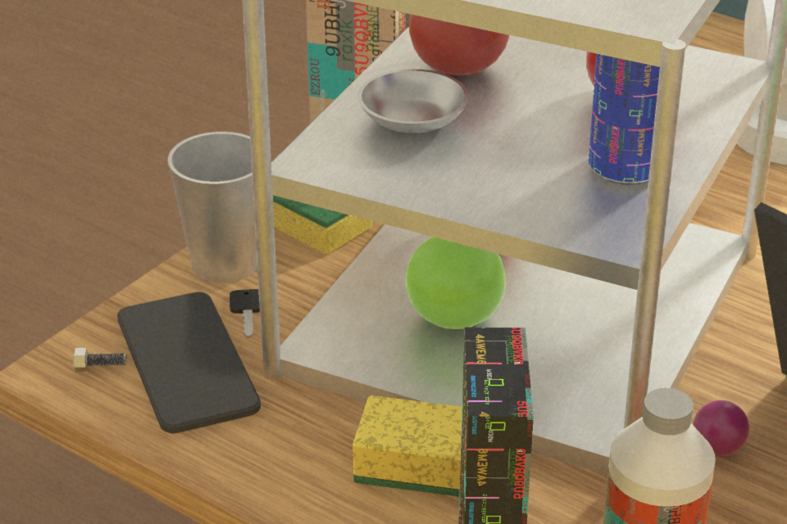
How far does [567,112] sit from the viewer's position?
4.118 ft

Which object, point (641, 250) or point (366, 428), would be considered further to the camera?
point (366, 428)

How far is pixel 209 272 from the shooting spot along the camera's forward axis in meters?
1.381

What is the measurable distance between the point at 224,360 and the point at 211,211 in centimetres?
12.5

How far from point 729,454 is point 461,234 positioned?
9.99 inches

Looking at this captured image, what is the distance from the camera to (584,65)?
1.315 meters

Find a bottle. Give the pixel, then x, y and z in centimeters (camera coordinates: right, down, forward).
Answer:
(660, 466), at (16.4, 12.6, 104.4)

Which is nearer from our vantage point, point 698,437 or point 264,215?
point 698,437

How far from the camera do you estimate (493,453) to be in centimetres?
100.5

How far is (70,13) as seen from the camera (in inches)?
123.39

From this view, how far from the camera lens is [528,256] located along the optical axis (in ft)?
3.688

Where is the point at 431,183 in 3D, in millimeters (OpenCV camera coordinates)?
(26, -54, 1174)

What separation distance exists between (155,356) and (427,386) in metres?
0.212

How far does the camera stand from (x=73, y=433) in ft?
4.083

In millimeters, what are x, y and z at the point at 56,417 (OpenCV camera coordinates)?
(-248, 115, 1250)

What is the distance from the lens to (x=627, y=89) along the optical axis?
3.697ft

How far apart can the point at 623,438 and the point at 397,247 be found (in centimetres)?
38.0

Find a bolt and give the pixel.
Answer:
(96, 359)
